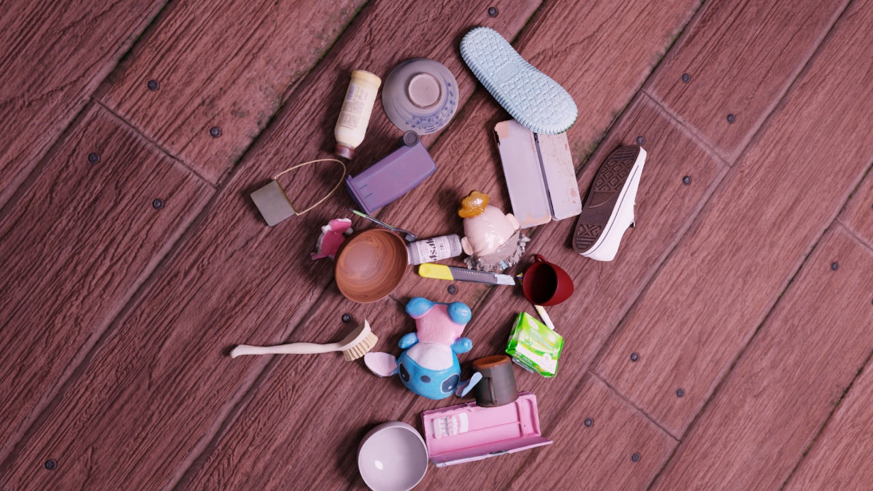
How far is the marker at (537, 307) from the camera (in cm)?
125.8
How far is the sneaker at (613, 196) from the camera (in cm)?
125.2
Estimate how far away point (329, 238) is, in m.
1.143
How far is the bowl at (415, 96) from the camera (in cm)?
118.3
